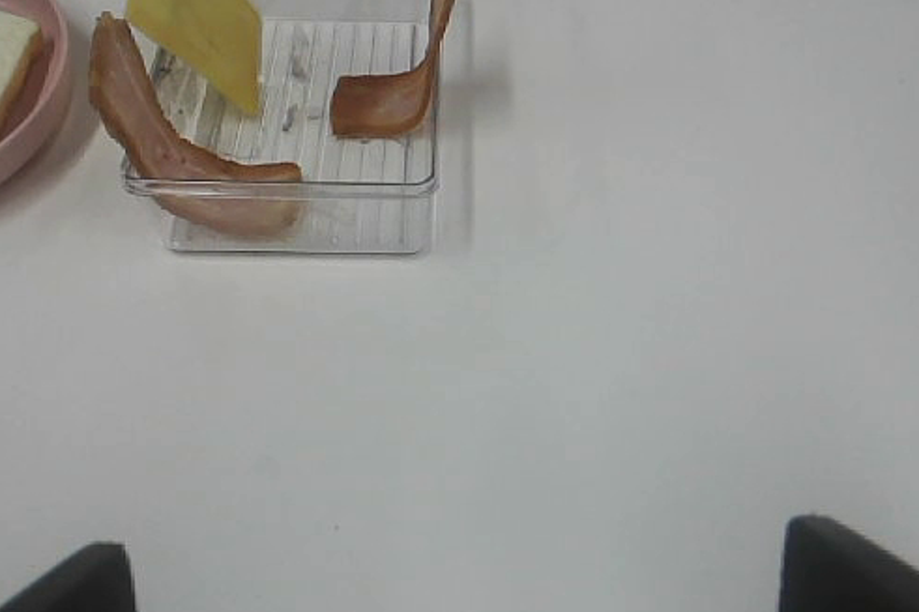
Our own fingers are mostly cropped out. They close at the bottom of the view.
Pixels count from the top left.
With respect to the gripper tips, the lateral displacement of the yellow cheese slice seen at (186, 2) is 5 in to the left.
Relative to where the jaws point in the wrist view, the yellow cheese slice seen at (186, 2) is 3 in up.
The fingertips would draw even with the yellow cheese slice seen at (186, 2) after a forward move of 15 in.
